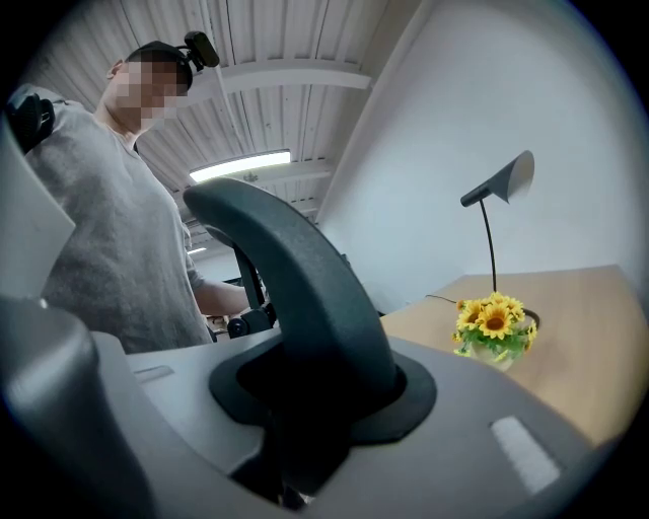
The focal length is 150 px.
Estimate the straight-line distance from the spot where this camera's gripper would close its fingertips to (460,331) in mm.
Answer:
370

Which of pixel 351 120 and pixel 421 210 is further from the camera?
pixel 351 120

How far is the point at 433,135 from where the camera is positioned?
811 millimetres

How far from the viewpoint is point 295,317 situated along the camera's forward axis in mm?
71

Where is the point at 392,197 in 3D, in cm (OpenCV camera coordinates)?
(70.1, -60.0, 147.5)

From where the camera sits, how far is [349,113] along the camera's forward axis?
147.3 cm

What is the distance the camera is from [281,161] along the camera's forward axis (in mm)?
1560

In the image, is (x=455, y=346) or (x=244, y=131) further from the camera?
(x=244, y=131)

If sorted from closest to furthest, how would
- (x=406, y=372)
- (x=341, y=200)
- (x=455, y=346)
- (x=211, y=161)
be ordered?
1. (x=406, y=372)
2. (x=455, y=346)
3. (x=211, y=161)
4. (x=341, y=200)

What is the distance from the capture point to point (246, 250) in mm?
74

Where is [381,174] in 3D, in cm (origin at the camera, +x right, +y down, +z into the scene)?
(61.6, -88.0, 152.7)

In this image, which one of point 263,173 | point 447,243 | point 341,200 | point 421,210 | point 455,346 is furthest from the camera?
point 341,200

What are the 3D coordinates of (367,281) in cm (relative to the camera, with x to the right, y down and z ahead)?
(71.0, 45.5, 253.8)

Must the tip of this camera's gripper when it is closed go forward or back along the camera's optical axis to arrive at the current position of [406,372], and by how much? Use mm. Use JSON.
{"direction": "back", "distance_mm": 39}

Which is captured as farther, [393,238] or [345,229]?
[345,229]

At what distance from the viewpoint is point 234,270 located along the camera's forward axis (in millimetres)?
4285

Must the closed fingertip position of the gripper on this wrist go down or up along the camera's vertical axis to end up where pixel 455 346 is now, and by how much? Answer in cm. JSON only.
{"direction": "down", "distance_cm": 21.8}

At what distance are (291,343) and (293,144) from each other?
2593 mm

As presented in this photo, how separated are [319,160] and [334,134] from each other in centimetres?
59.0

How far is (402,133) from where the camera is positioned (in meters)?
1.065

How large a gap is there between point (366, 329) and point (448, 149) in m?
1.309

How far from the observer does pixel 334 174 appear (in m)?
2.465

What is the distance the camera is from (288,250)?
69 mm

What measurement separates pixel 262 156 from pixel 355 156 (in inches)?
48.18

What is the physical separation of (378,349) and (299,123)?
93.55 inches

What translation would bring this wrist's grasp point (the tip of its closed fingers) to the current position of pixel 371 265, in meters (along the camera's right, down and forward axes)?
(0.707, 0.107, 2.179)
